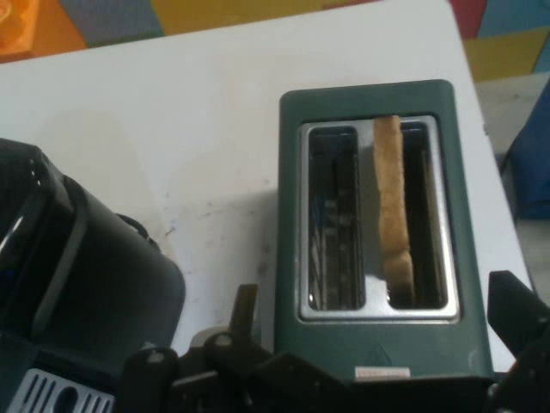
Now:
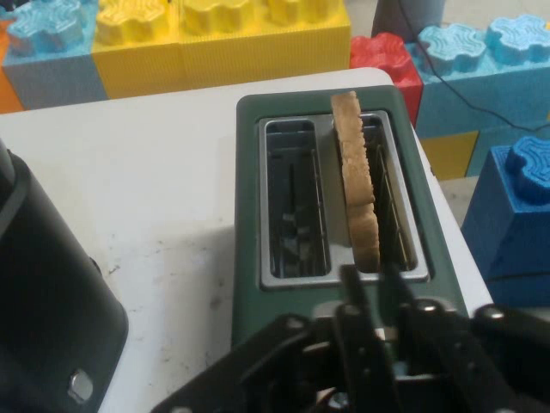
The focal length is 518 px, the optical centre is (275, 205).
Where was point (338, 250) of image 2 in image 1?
[372, 281]
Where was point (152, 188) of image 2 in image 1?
[200, 144]
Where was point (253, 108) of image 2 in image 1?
[296, 108]
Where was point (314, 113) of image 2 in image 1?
[357, 117]
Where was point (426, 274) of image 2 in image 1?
[456, 312]
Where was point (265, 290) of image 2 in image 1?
[303, 319]
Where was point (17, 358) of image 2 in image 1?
[94, 354]
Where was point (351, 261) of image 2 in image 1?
[385, 293]
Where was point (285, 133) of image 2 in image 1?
[328, 136]
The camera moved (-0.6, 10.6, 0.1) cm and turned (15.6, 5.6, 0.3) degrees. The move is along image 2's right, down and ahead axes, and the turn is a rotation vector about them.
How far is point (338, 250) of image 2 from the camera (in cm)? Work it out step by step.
Match in image 1: (372, 281)
Lens distortion: small
With the camera's turn undone = (372, 281) rotated by (-15.6, -5.6, -0.3) degrees = (327, 432)
Parallax in y = 432 - 250 = 182 px
Pixels from centre = 432 - 205 = 227 px
Depth = (focal length × move down - pixels from centre × move ahead) / parallax = (518 × 10.6 - 227 × 0.1) / 182 = (5490.8 - 22.7) / 182 = 5468.1 / 182 = 30.0 cm
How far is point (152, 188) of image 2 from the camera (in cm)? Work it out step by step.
Match in image 1: (200, 144)
Lens distortion: small
With the camera's turn undone = (200, 144) rotated by (-15.6, -5.6, -0.3) degrees = (147, 287)
Parallax in y = 287 - 188 = 99 px
Pixels from centre = 287 - 205 = 82 px
Depth = (focal length × move down - pixels from centre × move ahead) / parallax = (518 × 10.6 - 82 × 0.1) / 99 = (5490.8 - 8.2) / 99 = 5482.6 / 99 = 55.4 cm
